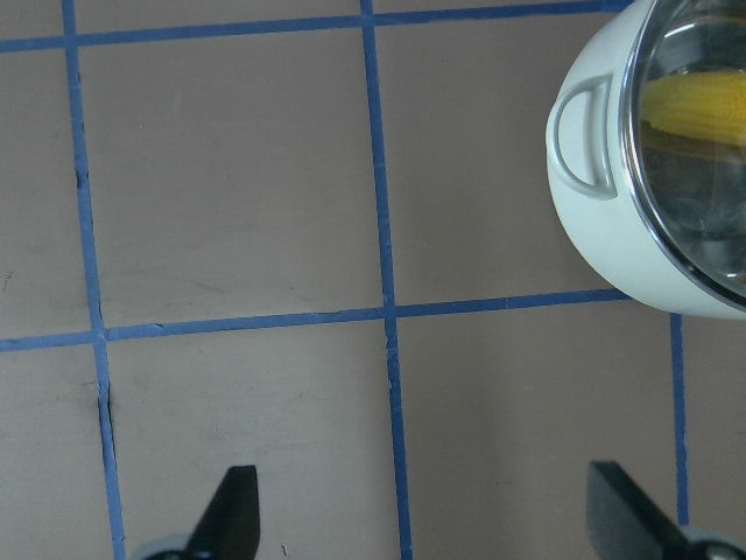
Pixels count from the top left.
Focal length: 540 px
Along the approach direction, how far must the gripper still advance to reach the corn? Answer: 0.214 m
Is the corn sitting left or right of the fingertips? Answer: right
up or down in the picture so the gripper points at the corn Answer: up
